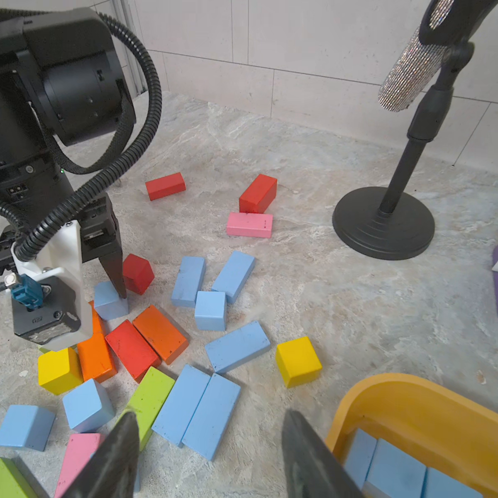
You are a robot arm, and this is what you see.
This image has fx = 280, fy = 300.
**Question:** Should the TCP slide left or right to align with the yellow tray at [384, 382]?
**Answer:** Right.

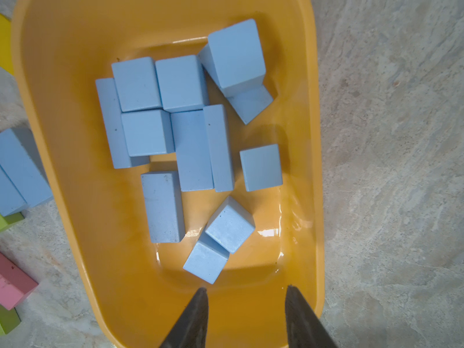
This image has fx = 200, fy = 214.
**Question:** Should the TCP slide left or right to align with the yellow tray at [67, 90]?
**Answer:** Left.

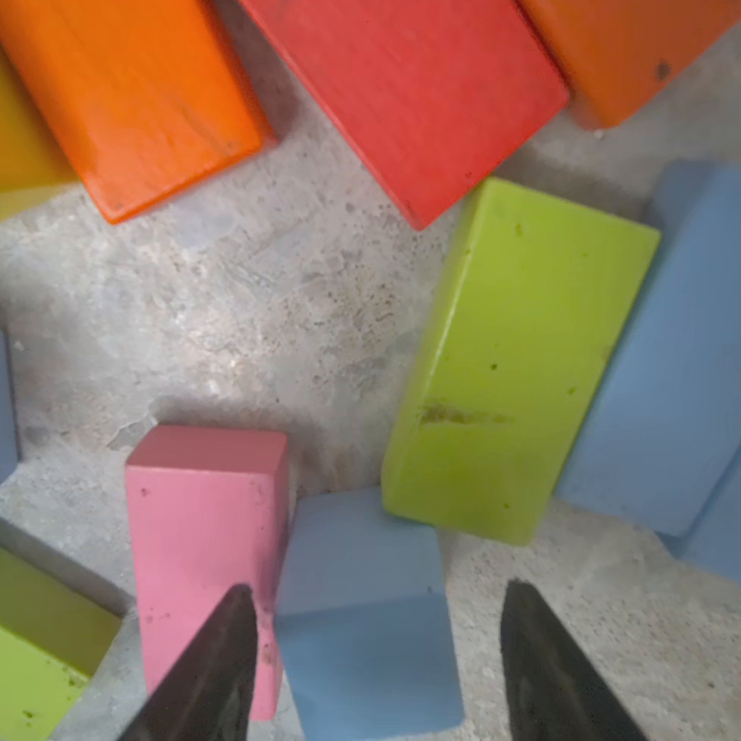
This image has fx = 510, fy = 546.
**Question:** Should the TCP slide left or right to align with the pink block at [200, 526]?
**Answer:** Left.

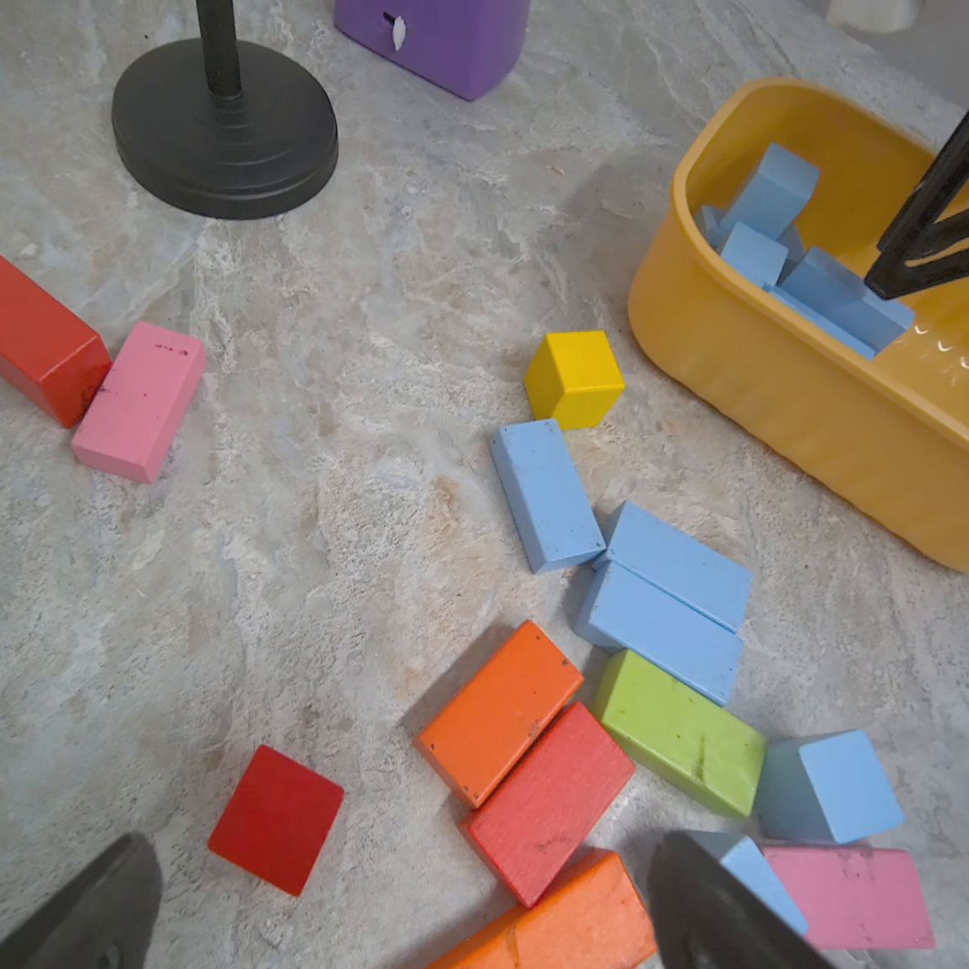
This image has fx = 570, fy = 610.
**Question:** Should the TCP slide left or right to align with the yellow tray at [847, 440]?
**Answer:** Right.

